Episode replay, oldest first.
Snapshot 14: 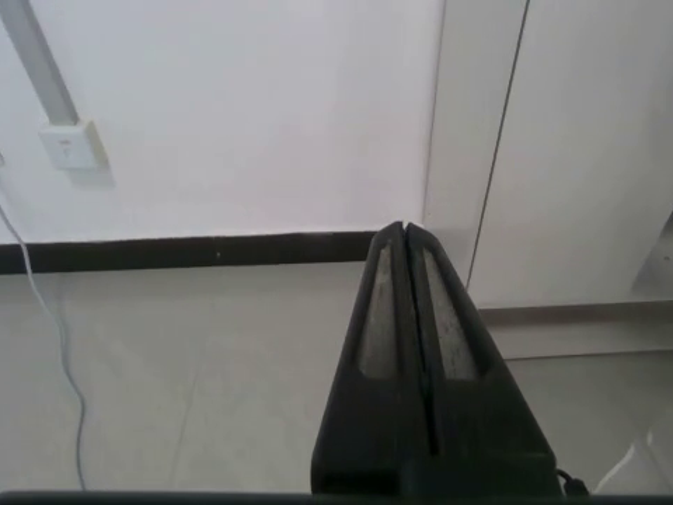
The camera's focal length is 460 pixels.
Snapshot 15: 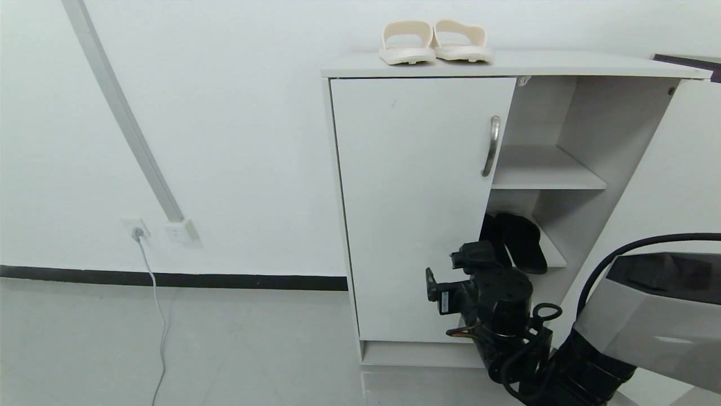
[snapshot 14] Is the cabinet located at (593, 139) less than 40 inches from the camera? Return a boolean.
True
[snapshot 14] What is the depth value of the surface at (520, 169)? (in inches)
18.6
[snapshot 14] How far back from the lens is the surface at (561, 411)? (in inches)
25.5
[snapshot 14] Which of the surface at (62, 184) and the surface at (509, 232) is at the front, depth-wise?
surface at (509, 232)
